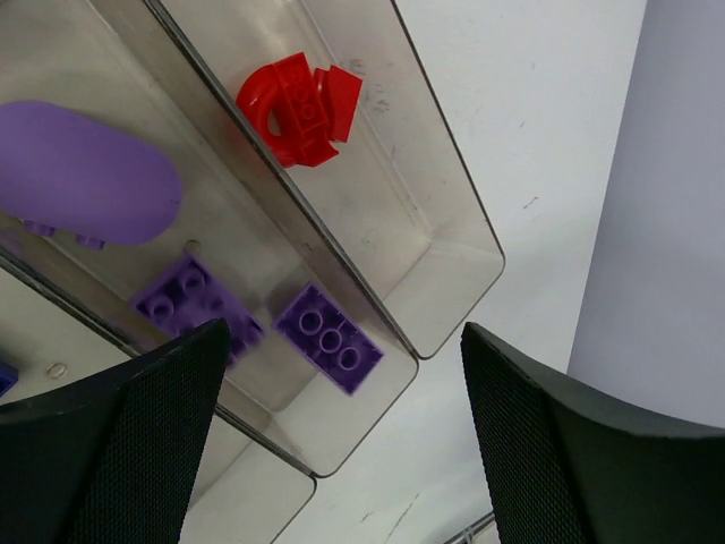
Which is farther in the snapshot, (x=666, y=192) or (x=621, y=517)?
(x=666, y=192)

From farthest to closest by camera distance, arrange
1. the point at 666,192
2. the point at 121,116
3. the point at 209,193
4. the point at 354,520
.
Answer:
the point at 666,192
the point at 354,520
the point at 209,193
the point at 121,116

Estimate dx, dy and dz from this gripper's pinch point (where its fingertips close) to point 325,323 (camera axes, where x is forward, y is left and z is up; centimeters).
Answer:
(8.1, 1.2, -0.8)

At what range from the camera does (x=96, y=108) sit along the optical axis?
167 millimetres

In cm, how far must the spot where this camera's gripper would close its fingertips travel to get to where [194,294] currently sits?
7.7

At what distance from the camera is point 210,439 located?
0.238 metres

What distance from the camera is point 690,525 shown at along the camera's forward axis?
50 millimetres

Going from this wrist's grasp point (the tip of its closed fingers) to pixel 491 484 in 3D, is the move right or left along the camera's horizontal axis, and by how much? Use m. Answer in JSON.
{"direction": "right", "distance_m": 0.040}

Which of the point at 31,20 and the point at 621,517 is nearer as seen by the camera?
the point at 621,517

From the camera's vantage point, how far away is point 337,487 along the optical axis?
31.0 centimetres

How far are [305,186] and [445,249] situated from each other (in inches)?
4.01

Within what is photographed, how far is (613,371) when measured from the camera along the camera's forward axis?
1.600 ft

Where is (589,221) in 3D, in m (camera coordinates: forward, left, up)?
(0.402, -0.209, 0.049)

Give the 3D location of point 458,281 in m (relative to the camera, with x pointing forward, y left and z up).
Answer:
(0.255, -0.056, -0.004)

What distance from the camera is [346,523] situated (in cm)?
32.7

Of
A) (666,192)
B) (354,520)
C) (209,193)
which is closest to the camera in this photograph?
(209,193)

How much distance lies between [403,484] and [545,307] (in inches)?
7.77

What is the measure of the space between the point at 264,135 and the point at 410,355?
5.09 inches

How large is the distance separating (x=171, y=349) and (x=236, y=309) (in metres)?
0.092

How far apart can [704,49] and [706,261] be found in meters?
0.182

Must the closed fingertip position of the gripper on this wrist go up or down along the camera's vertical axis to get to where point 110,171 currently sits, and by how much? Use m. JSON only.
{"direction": "up", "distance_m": 0.052}

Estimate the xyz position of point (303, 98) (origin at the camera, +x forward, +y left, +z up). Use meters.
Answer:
(0.192, 0.025, 0.077)

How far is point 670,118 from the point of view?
1.315 feet

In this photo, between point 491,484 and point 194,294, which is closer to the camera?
point 491,484

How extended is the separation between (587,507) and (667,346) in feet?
1.513

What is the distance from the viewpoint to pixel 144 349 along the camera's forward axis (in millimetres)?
152

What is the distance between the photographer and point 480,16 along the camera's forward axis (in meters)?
0.261
